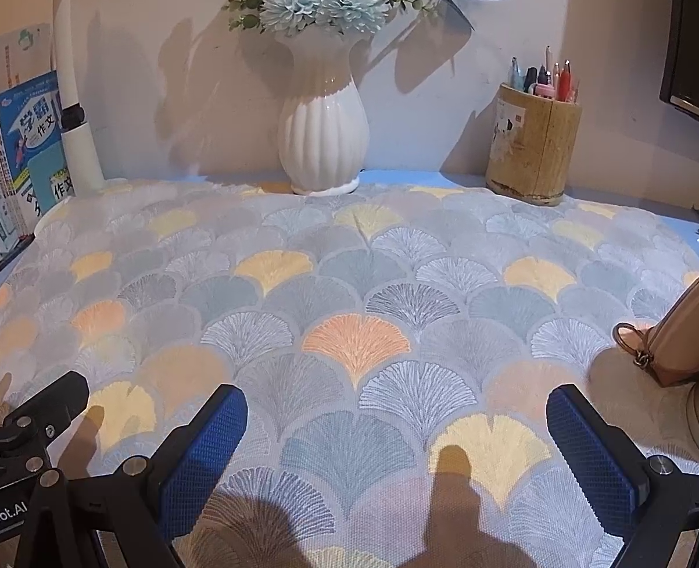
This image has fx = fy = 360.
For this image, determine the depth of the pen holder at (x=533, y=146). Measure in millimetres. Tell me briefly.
Depth: 299 millimeters.
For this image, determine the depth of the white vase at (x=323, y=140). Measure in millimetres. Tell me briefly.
Depth: 306 millimeters.
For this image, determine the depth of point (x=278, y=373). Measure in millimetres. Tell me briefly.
Depth: 183 millimeters.
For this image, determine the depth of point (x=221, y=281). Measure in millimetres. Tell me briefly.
Depth: 245 millimeters.
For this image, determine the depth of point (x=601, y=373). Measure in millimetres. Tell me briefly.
Depth: 164 millimeters.
